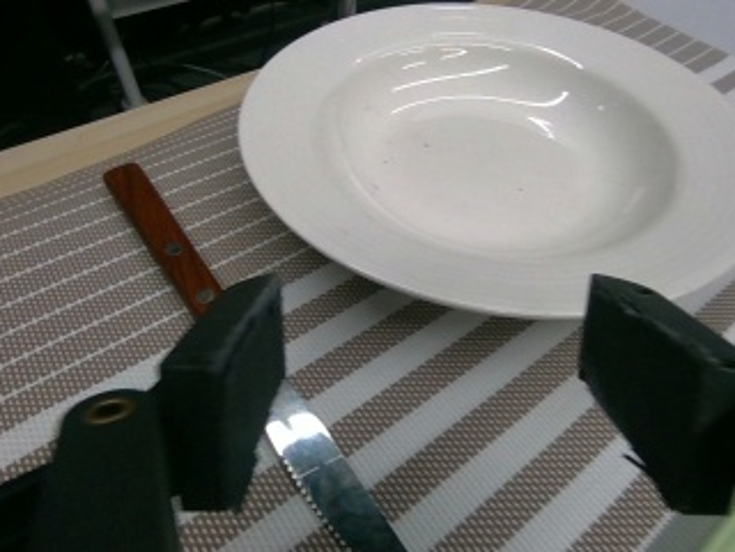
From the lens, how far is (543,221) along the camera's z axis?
20.2 cm

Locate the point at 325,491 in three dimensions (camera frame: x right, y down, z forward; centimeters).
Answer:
(-1.2, 6.1, 14.2)

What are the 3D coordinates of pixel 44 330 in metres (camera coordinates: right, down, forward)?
(-0.112, 0.019, 0.178)

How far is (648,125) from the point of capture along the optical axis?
21.7 cm

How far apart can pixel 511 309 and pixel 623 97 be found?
0.15m

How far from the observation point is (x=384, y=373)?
0.546ft

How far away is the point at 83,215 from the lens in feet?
0.70

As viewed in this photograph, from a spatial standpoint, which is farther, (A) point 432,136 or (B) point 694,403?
(A) point 432,136

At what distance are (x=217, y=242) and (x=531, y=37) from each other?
189 mm

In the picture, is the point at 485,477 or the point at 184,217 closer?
the point at 485,477

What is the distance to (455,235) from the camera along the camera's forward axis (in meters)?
0.20

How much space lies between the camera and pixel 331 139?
21.7cm

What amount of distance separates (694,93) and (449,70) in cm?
11.5

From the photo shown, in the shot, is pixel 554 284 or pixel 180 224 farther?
pixel 180 224

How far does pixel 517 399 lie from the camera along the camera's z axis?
0.16m

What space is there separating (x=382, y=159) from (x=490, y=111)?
0.221 ft

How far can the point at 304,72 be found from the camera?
0.23 meters

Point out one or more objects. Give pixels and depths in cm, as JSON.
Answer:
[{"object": "white plate", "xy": [501, 148], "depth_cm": 23.3}, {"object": "wooden handle", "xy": [161, 235], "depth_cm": 19.6}, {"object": "striped placemat", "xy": [28, 309], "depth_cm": 18.3}]
